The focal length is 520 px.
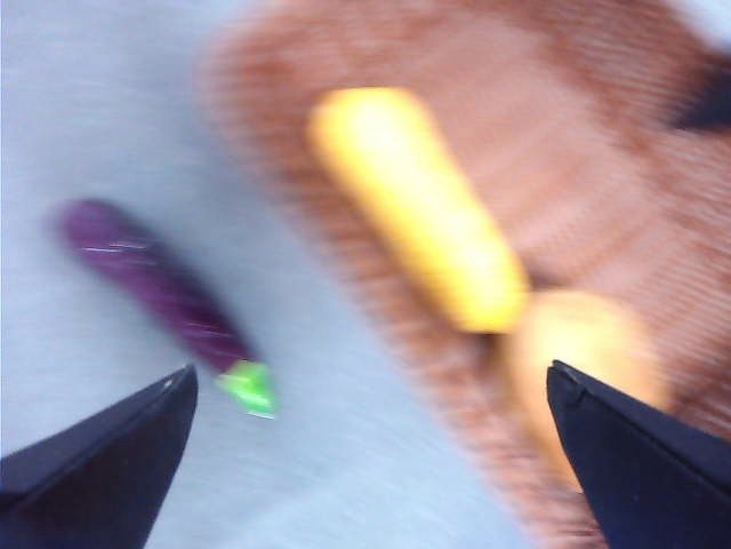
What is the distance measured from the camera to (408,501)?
33.3cm

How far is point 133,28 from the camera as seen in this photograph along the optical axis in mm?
394

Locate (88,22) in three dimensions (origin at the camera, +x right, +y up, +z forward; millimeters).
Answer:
(-213, 189, 389)

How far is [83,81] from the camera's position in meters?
0.37

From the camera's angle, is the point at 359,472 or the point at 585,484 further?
the point at 359,472

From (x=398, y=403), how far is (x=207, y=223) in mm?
177

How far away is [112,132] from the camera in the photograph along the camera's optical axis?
36.5 centimetres

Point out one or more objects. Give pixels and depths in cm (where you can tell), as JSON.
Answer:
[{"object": "basket", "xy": [594, 172]}, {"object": "eggplant", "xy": [154, 287], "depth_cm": 30.5}, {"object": "corn", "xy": [417, 206]}]

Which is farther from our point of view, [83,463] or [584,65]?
[584,65]

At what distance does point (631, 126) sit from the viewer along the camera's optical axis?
0.33 m

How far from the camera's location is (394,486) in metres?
0.33

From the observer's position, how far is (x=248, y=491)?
1.042 ft

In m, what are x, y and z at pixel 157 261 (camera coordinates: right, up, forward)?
(-0.133, 0.009, 0.319)

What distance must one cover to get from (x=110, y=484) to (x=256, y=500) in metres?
0.26

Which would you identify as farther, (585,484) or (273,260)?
(273,260)

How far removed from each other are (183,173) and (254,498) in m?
0.22

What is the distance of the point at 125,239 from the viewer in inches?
12.32

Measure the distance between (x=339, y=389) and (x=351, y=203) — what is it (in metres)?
0.12
